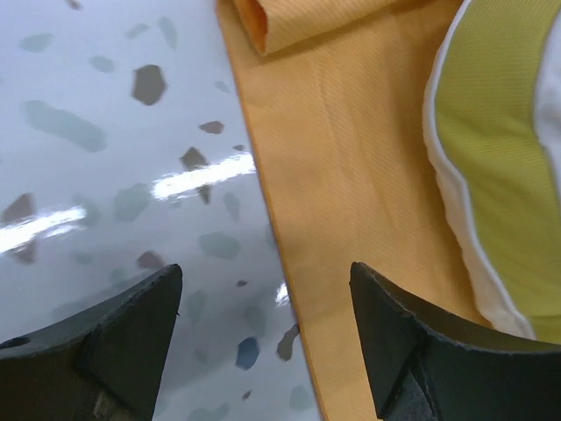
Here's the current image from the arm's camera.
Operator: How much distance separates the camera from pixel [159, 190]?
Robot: 15.5 centimetres.
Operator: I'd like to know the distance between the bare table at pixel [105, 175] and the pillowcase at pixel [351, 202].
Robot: 12.3 centimetres.
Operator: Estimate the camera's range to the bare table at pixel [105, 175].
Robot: 14.6 centimetres.
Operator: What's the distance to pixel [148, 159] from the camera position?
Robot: 15.3 centimetres.
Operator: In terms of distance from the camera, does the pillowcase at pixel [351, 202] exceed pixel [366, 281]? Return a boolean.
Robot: True
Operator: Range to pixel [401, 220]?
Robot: 20.3 centimetres.
